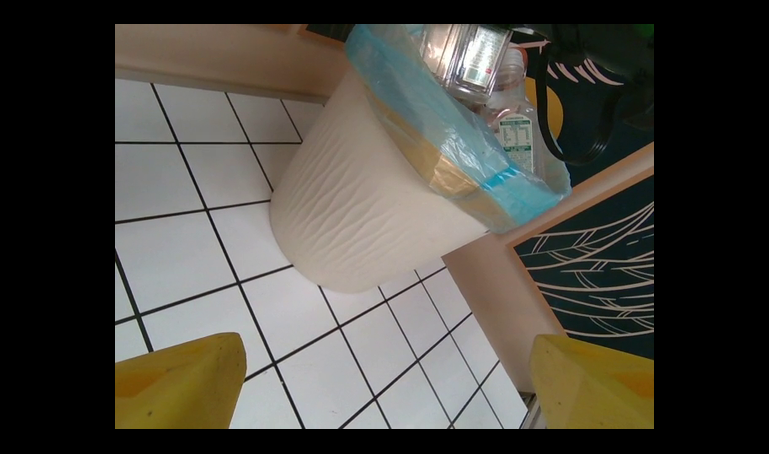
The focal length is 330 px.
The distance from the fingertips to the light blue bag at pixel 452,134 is 0.190 metres.
